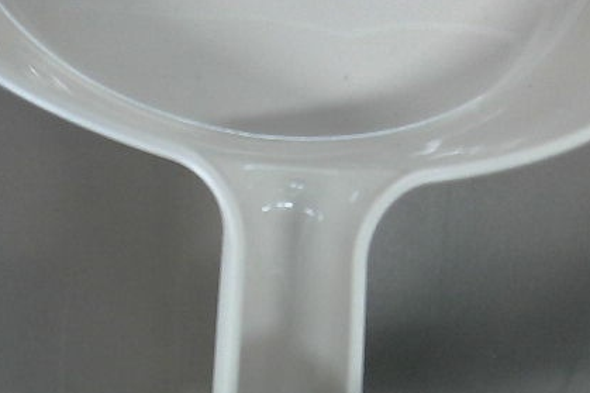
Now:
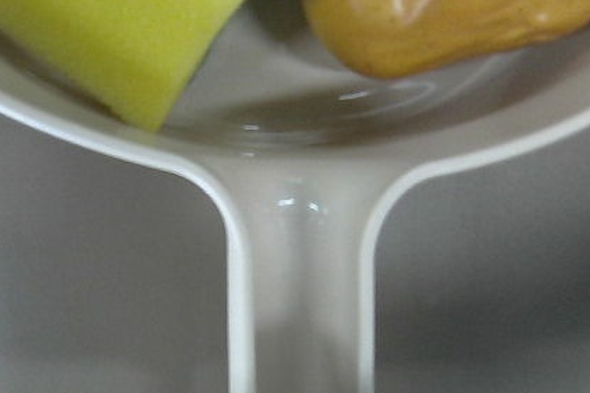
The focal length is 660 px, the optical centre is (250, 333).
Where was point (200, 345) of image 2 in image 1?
[181, 273]
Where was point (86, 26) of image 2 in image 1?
out of view
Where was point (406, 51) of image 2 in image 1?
out of view
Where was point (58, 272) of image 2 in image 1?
[26, 188]
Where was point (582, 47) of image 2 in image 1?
out of view
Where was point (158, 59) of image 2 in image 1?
out of view
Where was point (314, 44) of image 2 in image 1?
out of view
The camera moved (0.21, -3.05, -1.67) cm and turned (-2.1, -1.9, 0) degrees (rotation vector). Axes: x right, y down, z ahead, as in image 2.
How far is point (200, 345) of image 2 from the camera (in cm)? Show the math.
In image 1: (181, 273)
Lens distortion: small
Without the rotation = (181, 273) rotated by (2.1, 1.9, 0) degrees = (203, 249)
Disparity in y = 249 - 345 = -96 px
Pixels from centre = 249 - 333 = -84 px
Depth = (focal length · move down - pixels from centre · move ahead) / disparity = (660 · (-3.05) - (-84) · (-1.67)) / (-96) = (-2013 - 140.28) / (-96) = -2153.28 / (-96) = 22.4 cm
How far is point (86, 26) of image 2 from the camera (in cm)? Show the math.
In image 1: out of view, so can't triangulate
Estimated depth ≈ 14.6 cm
